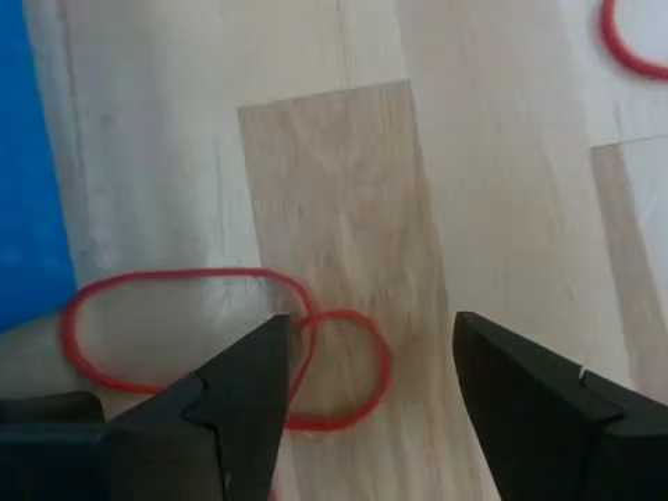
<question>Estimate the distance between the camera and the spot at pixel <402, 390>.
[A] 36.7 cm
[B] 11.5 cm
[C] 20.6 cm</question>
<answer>B</answer>
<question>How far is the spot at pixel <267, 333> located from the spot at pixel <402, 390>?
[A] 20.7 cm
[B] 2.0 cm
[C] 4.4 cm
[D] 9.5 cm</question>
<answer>C</answer>
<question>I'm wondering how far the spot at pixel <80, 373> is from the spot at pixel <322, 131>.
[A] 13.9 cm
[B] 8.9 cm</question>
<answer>B</answer>
